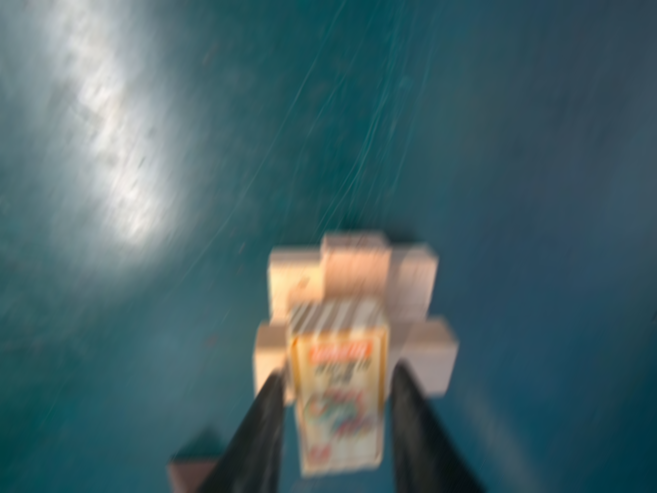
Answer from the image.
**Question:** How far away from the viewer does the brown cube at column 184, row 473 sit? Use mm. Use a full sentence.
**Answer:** The distance from the camera to the brown cube at column 184, row 473 comes out to 178 mm.

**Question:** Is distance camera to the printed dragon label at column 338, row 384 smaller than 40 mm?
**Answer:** No

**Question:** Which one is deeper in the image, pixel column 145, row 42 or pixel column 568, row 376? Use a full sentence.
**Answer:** Of the two, pixel column 568, row 376 and pixel column 145, row 42, the farther is pixel column 568, row 376.

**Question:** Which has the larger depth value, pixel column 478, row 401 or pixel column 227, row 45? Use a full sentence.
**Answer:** In terms of distance to the camera, between pixel column 478, row 401 and pixel column 227, row 45 the larger belongs to pixel column 478, row 401.

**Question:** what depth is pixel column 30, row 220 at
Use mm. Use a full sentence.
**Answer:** Measured from the camera, pixel column 30, row 220 is 112 mm away.

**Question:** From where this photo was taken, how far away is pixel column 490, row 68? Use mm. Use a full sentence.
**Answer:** Pixel column 490, row 68 has a depth from the camera of 106 mm.

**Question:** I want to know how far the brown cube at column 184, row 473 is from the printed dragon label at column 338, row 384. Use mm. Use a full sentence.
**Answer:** The actual distance between the brown cube at column 184, row 473 and the printed dragon label at column 338, row 384 is close to 158 mm.

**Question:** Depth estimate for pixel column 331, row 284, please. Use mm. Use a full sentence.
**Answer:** Pixel column 331, row 284 appears at a camera distance of 108 mm.

